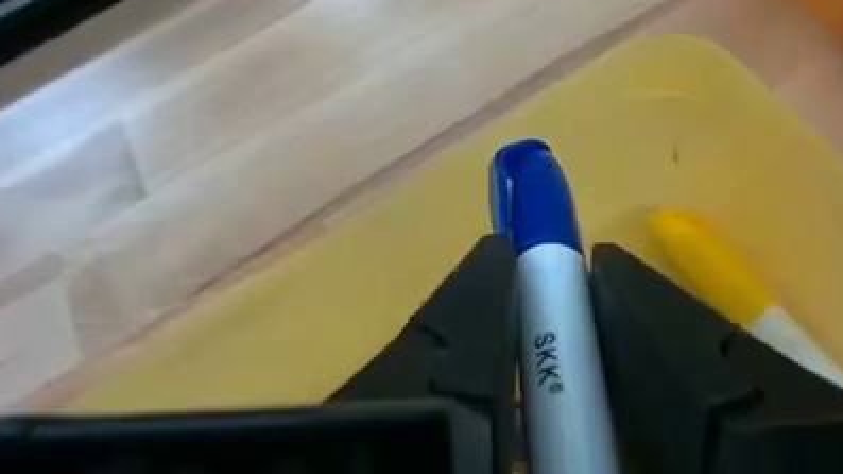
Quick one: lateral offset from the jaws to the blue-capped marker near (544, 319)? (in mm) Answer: Left: 4 millimeters.
